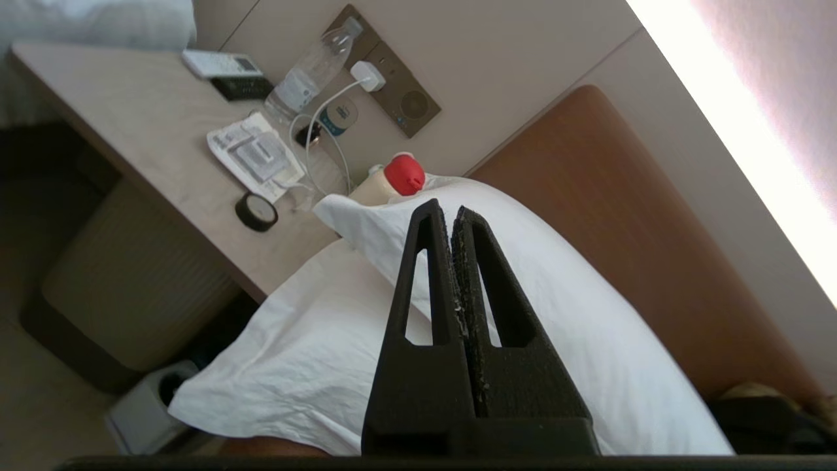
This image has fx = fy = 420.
With the remote as the reference, the brown headboard at <577, 169> lies to the right in the picture.
In this shot, the vertical image direction of the bottle with respect to the brown headboard at <577, 169> is up.
The remote is the target; the vertical direction the brown headboard at <577, 169> needs to travel in the image is up.
To place the bottle at the brown headboard at <577, 169>, the robot would have to move it horizontally to the right in the image.
